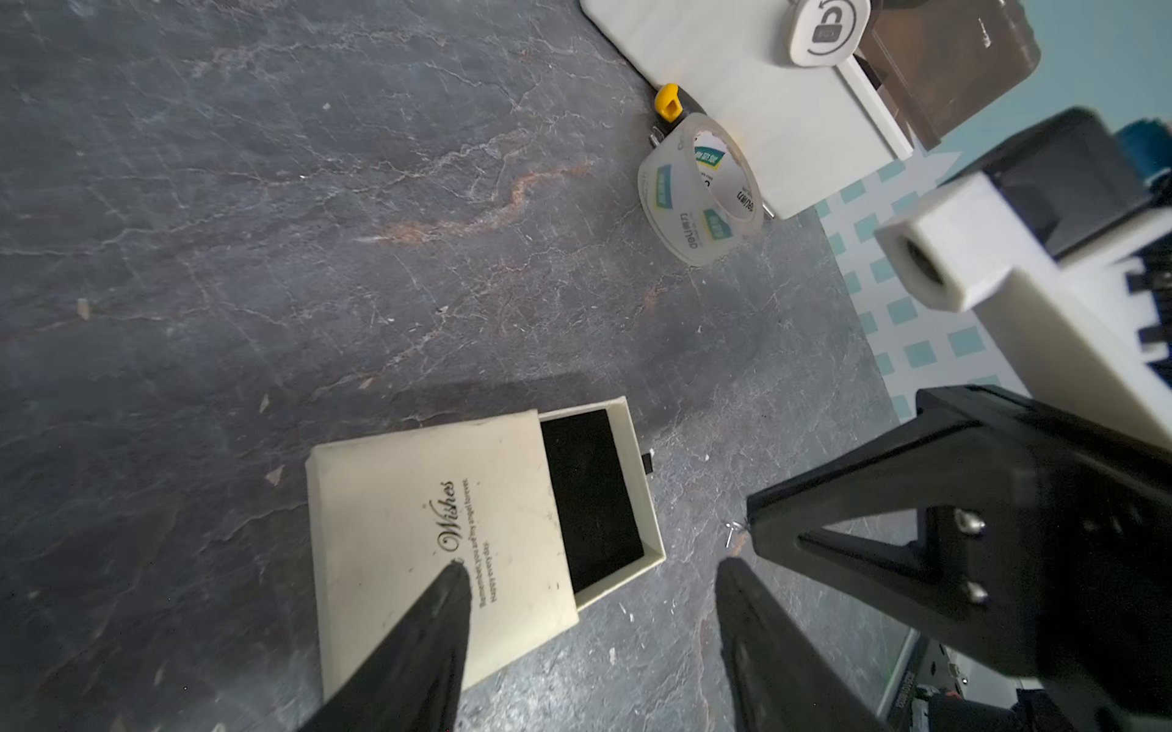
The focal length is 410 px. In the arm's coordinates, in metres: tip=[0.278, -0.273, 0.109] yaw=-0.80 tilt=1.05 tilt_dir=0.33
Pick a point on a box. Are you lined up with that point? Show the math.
Box: at (519, 494)
Where the gripper would land, going straight down: (483, 578)
Gap right in the picture ~ 0.011 m
Gap up in the picture ~ 0.027 m
Picture right, in the arm's axes = (cos(yaw), sin(yaw)) = (cos(-0.80), sin(-0.80)) = (0.697, -0.717)
Picture up, in the arm's axes = (-sin(yaw), cos(yaw)) = (0.717, 0.697)
Move = gap right * picture right + gap up * picture up = 0.011 * (0.697, -0.717) + 0.027 * (0.717, 0.697) = (0.027, 0.011) m
Goal = tip + move = (0.278, -0.273) + (0.027, 0.011) = (0.305, -0.262) m
Length of the move = sqrt(0.027**2 + 0.011**2) = 0.029 m
Lined up (within 0.02 m)? 0.029 >= 0.02, so no
